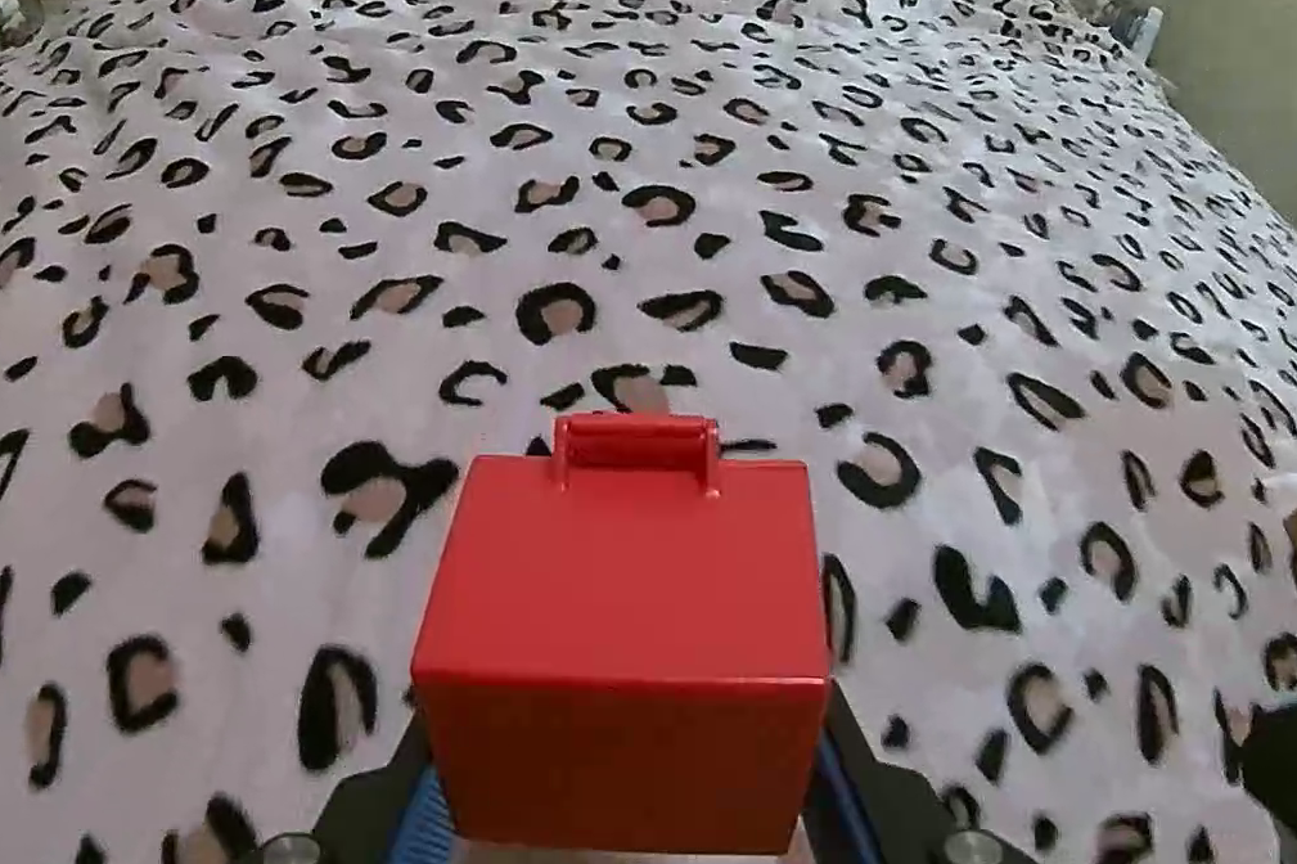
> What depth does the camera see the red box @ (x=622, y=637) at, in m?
around 0.088 meters
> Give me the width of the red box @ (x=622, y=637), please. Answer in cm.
around 4.7 centimeters
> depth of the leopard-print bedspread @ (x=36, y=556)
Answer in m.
around 0.222 meters
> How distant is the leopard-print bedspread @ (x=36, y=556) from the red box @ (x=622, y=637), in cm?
around 25.0 centimeters
